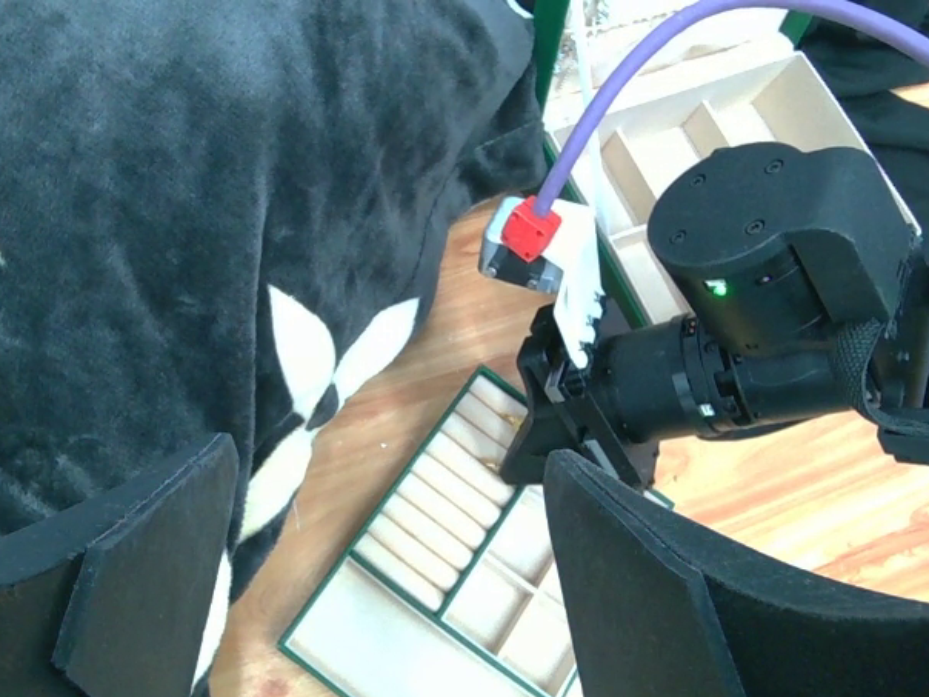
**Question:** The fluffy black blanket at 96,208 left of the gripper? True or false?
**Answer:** true

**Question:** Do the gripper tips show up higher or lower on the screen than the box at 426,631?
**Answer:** higher

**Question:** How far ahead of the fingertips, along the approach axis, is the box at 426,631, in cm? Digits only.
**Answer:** 5.9

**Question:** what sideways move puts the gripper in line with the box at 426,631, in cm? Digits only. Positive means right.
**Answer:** 2.1

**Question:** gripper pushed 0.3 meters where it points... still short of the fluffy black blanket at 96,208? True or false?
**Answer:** false

